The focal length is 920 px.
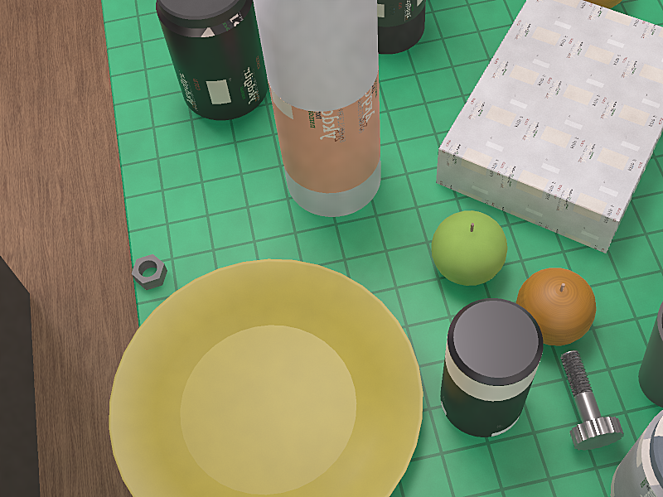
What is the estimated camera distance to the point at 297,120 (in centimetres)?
71.9

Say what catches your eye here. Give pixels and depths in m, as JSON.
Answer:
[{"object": "bolt", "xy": [587, 409], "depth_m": 0.707}, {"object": "plate", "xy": [267, 389], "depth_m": 0.755}, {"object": "can", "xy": [489, 366], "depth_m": 0.628}, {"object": "nut", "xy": [145, 265], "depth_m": 0.815}]

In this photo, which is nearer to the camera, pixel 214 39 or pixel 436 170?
pixel 214 39

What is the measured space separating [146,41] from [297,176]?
0.271 m

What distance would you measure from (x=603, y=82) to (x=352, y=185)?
244 mm

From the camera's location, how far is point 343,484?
707 millimetres

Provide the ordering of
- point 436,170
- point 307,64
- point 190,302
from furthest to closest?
point 436,170, point 190,302, point 307,64

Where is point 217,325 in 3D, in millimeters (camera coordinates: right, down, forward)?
(-96, 66, 781)

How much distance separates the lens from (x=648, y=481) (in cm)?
60.0

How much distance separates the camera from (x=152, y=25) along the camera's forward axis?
3.161ft

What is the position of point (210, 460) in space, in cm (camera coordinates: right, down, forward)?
(-9.6, 16.8, 72.8)

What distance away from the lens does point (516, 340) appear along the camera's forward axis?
63.6 cm

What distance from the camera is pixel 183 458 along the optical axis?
2.390 feet

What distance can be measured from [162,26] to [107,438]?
37.98 inches

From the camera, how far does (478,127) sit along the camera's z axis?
80.7cm

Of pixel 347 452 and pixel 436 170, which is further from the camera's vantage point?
pixel 436 170

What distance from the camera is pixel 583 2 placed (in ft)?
2.856

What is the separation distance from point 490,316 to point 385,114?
0.306 m
